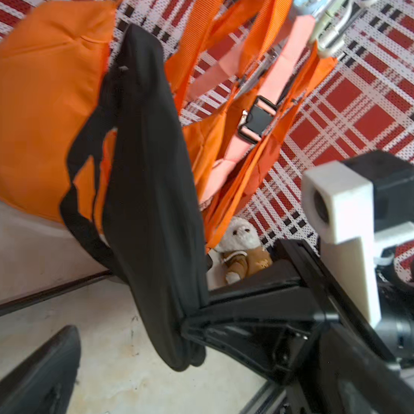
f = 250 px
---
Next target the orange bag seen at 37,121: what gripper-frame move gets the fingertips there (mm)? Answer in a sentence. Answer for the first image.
The fingertips will meet the orange bag seen at 37,121 after a gripper-frame move of 141 mm to the left, 42 mm up and 163 mm forward.
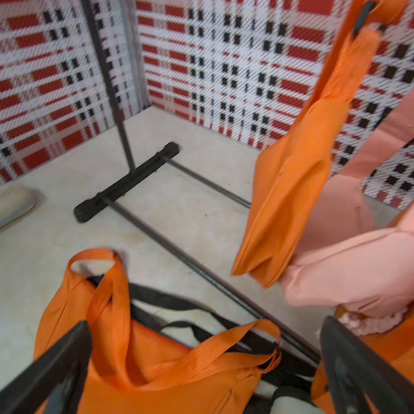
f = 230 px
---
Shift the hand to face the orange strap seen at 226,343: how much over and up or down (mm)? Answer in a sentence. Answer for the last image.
In its own frame, the gripper should go toward the orange strap seen at 226,343 by 34 mm to the right and 223 mm down.
